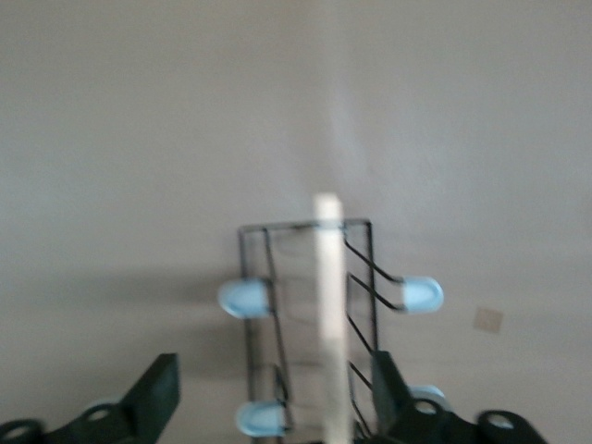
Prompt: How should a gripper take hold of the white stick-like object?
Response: Close the jaws gently on both sides of the white stick, keeping clear of the dark wires around it.

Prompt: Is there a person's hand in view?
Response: No, there isn't one.

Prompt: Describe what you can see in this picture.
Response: A dark wire frame with light blue tips stands against a plain greyish surface, with a pale upright stick in the middle of it. Two black gripper fingers reach in from the bottom corners. The picture is somewhat blurry.

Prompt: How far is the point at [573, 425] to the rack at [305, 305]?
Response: 0.312 meters

